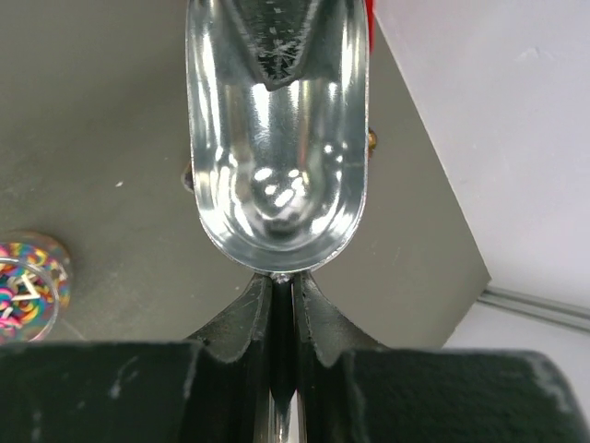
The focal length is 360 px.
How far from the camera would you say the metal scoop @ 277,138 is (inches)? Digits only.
4.7
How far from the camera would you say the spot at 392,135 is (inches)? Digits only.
20.7
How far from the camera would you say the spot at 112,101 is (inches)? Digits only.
13.4
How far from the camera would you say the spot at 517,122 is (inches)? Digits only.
17.9
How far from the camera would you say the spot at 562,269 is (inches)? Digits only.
21.7
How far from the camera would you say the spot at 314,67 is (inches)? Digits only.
4.6
